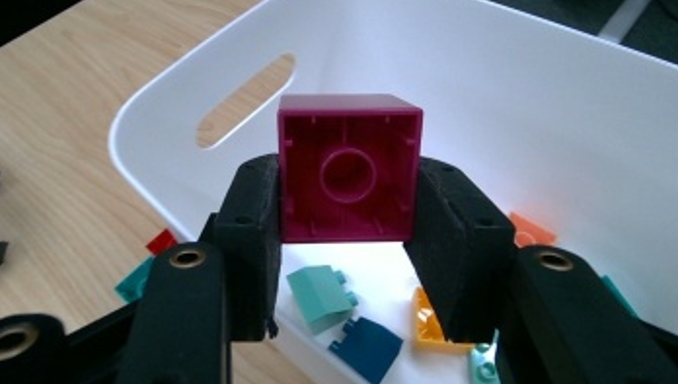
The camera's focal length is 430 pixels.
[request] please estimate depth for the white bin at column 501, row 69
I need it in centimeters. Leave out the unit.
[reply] 23.3
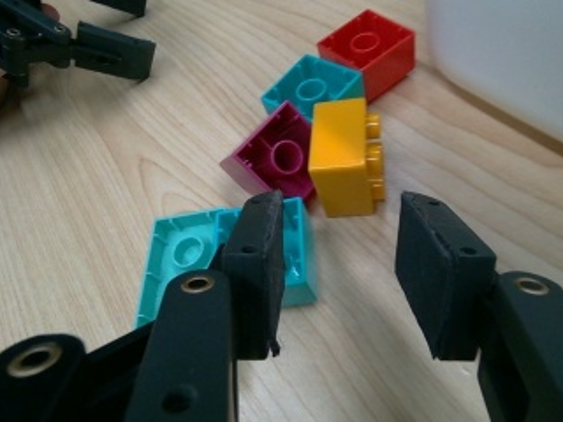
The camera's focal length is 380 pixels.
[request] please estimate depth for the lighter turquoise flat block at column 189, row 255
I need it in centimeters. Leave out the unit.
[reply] 14.9
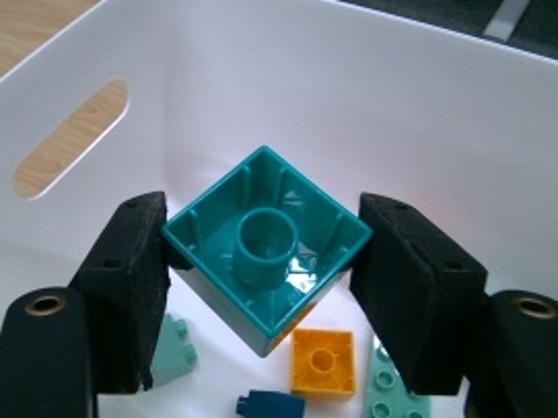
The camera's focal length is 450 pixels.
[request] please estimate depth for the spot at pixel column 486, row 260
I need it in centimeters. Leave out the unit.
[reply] 25.2
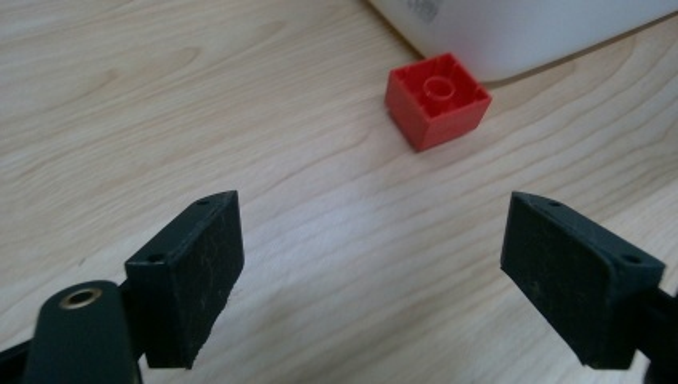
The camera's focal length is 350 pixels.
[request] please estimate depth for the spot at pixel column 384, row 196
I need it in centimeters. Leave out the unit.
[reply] 14.3
